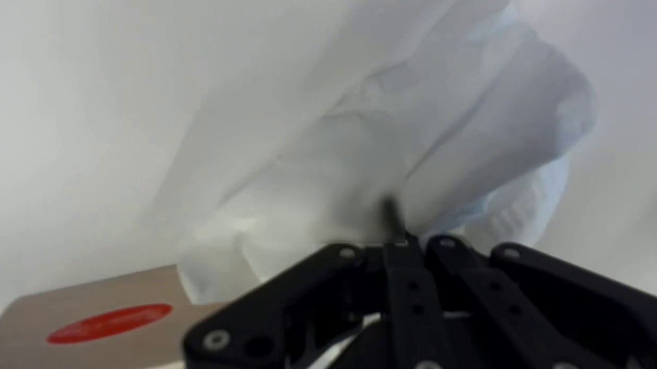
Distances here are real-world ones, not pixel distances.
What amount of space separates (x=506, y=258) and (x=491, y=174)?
3.9cm

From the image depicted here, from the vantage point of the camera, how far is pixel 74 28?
5.84 inches

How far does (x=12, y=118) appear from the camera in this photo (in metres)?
0.162

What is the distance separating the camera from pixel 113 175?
0.588ft

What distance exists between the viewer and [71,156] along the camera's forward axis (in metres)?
0.173

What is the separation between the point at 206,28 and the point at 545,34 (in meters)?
0.142

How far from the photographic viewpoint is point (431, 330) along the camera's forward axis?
8.0cm

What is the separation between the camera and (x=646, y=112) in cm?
19.0

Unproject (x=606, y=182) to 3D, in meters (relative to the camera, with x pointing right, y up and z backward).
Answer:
(0.149, 0.001, -0.207)

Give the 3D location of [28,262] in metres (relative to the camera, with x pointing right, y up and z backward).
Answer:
(-0.152, -0.039, -0.197)

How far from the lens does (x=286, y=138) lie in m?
0.179

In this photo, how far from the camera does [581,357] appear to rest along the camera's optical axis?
7.2 cm

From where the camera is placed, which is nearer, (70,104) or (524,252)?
(524,252)

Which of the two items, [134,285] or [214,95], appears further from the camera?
[134,285]

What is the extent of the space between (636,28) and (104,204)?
0.834 ft

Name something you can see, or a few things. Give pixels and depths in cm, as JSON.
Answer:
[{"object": "bunched napkin", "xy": [348, 145], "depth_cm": 16.0}]

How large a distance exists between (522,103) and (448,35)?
1.55 inches

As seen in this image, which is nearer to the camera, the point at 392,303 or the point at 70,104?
the point at 392,303
